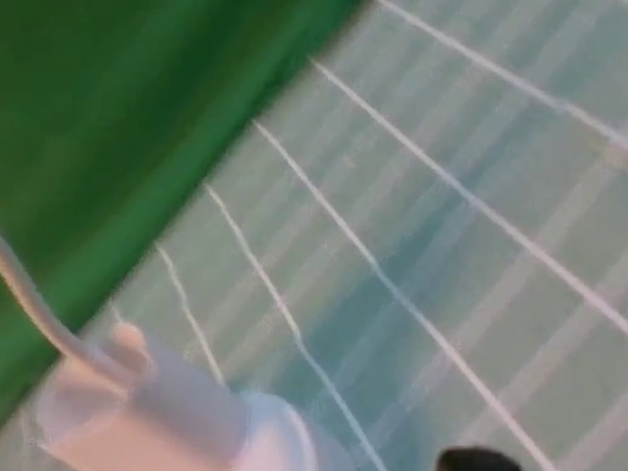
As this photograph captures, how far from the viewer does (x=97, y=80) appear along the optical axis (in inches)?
25.37

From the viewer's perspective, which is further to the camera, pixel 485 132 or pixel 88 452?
pixel 485 132

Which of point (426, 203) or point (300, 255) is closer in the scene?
point (426, 203)

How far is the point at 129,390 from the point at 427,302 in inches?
4.97

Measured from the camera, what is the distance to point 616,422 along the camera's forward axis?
0.359 metres

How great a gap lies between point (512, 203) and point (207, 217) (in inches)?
9.57

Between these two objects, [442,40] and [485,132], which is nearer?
[485,132]

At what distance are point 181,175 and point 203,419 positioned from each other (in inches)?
10.58

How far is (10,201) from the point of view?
657 mm

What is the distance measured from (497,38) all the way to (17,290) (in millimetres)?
248

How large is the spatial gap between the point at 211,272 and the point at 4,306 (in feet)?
0.549

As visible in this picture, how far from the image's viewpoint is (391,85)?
0.571 m

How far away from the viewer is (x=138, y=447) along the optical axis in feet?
1.400

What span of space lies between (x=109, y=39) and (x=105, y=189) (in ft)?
0.306

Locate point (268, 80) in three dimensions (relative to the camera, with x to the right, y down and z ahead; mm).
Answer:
(-27, -92, 659)

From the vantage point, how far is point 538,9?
50.9 centimetres

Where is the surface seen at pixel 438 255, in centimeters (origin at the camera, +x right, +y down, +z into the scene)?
(5.0, 0.8, 46.8)

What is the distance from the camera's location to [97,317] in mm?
691

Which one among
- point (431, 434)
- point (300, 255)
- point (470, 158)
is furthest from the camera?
point (300, 255)

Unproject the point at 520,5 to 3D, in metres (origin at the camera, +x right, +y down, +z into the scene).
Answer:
(0.092, -0.104, 0.520)

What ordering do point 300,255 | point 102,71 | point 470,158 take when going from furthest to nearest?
point 102,71
point 300,255
point 470,158

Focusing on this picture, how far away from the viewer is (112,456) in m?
0.431

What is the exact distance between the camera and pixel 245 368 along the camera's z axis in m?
0.529
